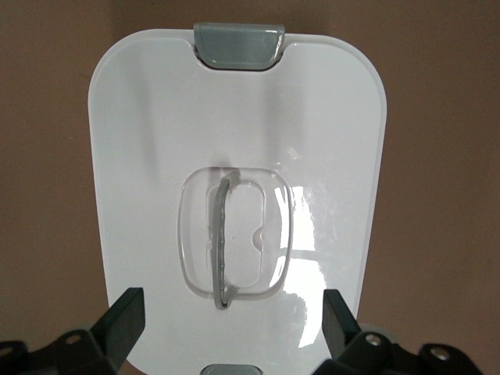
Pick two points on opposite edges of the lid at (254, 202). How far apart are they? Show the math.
True size ≈ 23.4 cm
Edge pixels: (97, 202), (374, 202)
Size in pixels = 374 − 97 = 277 px
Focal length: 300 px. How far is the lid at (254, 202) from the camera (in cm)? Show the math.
Distance = focal length × true size ÷ size in pixels = 300 × 23.4 ÷ 277 = 25.3 cm
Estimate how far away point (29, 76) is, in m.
0.369
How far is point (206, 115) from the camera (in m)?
0.233
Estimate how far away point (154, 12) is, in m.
0.352
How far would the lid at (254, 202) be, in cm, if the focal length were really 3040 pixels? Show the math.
Distance = focal length × true size ÷ size in pixels = 3040 × 23.4 ÷ 277 = 256.8 cm
